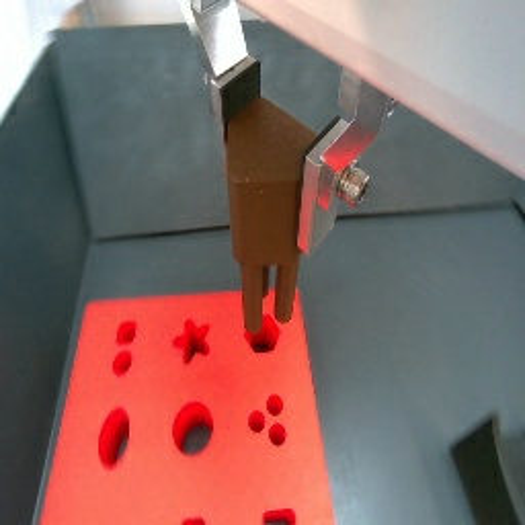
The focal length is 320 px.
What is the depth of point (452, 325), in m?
0.394
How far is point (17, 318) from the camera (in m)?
0.308
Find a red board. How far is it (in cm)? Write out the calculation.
Location: (148, 376)
Edge pixels: (64, 409), (314, 409)
Span in pixels = 314 - 64 = 250 px
Actual span ≈ 22.6 cm
Depth = focal length · actual span / span in pixels = 320 · 22.6 / 250 = 28.9 cm
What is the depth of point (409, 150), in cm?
46.1
